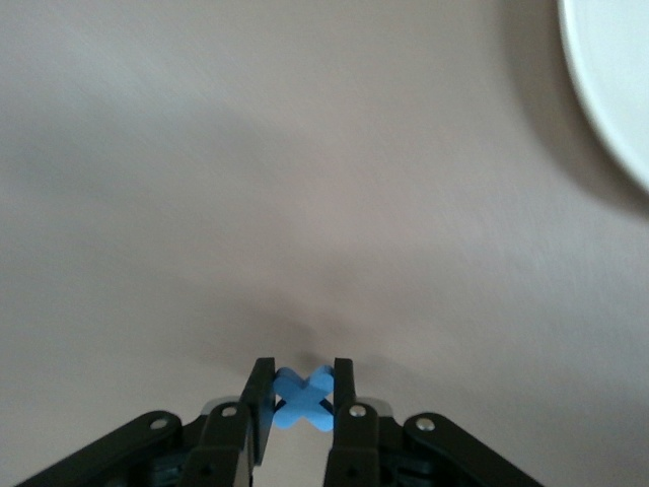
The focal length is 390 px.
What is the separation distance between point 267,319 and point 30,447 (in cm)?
14.0

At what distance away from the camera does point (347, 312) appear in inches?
7.07

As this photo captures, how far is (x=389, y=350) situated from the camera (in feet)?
0.59

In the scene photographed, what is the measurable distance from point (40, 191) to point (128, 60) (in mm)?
72

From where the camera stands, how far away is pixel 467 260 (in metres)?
0.17

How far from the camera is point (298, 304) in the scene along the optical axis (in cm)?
18.0

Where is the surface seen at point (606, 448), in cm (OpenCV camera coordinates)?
(13.0, 9.4, 18.2)

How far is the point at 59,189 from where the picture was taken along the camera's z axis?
178 millimetres

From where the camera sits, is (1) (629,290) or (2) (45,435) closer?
(1) (629,290)

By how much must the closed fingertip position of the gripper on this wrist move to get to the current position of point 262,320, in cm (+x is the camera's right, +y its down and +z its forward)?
(-2.0, -2.9, 1.8)

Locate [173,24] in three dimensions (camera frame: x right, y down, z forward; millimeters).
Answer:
(-66, -95, 167)

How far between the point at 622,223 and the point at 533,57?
81mm

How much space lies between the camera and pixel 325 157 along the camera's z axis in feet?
0.56

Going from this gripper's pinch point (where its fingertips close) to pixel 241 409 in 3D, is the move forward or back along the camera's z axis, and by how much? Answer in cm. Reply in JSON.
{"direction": "back", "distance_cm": 4.6}

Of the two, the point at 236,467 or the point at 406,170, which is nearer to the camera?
the point at 236,467

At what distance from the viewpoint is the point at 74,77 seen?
0.17 meters

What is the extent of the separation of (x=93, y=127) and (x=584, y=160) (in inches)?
8.44

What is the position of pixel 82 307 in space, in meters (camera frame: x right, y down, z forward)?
(-0.117, 0.029, 0.186)

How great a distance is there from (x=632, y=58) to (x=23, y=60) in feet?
0.81

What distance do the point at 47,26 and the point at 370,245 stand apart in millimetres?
169

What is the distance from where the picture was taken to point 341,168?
0.562ft

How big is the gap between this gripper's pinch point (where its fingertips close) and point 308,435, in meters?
0.04

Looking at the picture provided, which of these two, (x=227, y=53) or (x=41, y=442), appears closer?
(x=227, y=53)

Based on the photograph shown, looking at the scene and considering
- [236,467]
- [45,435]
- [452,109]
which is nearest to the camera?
[236,467]

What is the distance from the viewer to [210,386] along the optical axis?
0.616 ft

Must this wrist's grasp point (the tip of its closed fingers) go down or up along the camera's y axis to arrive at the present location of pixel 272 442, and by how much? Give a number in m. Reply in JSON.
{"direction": "down", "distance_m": 0.033}

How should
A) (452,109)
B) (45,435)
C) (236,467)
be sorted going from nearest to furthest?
(236,467), (452,109), (45,435)
